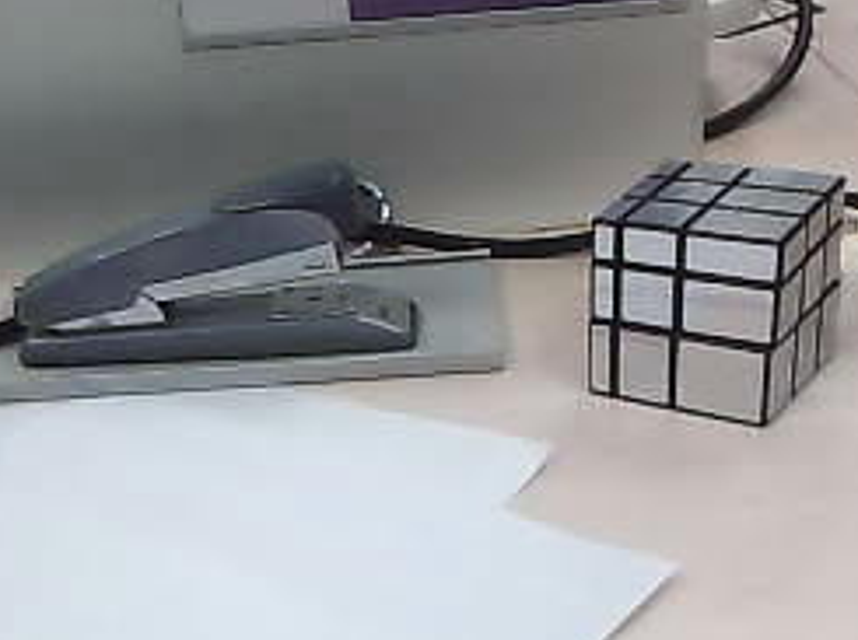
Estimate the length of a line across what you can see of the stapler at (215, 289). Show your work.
Actual span ≈ 5.0 cm
Edges: (211, 206), (219, 359)
Span in the image = √((219 - 211)² + (359 - 206)²) = 153 px
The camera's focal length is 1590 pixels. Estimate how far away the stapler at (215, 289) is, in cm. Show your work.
Distance from the camera = focal length × actual span / span in the image = 1590 × 5.0 / 153 = 52.0 cm
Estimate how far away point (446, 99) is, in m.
0.58
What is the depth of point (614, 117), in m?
0.59
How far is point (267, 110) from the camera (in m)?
0.59
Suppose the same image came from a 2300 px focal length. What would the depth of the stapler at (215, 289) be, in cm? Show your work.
Distance from the camera = focal length × actual span / span in the image = 2300 × 5.0 / 153 = 75.2 cm
